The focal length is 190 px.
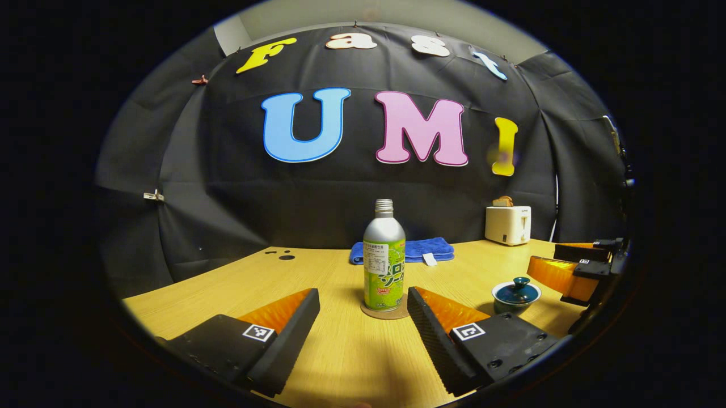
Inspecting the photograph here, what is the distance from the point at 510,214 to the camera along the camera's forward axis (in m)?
0.552

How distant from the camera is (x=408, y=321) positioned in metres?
0.220

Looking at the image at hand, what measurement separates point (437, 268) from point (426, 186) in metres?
0.321

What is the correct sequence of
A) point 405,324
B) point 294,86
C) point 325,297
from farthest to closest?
point 294,86
point 325,297
point 405,324

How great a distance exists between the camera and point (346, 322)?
0.228 meters

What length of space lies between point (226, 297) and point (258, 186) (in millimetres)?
440

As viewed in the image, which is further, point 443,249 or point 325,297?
point 443,249

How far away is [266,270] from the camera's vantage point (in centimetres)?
43.1

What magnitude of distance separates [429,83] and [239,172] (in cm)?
81.3

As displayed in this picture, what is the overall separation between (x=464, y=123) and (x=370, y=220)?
0.572 metres

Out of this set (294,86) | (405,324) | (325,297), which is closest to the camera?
(405,324)

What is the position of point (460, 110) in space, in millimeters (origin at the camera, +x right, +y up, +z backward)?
(390, 428, -538)

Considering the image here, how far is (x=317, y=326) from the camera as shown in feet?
0.697

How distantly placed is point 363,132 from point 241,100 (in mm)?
545

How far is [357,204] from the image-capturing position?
1.959 ft

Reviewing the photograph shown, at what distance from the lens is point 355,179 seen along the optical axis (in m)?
0.578

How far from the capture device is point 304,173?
0.565 m

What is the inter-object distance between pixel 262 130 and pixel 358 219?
0.499 meters

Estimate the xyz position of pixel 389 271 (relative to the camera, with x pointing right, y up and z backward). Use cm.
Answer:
(4.2, -10.8, -24.9)

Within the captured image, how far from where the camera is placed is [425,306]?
0.335 feet

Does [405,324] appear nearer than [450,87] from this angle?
Yes

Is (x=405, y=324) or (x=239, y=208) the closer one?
(x=405, y=324)

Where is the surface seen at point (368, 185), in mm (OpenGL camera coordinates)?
(25, 81, -587)
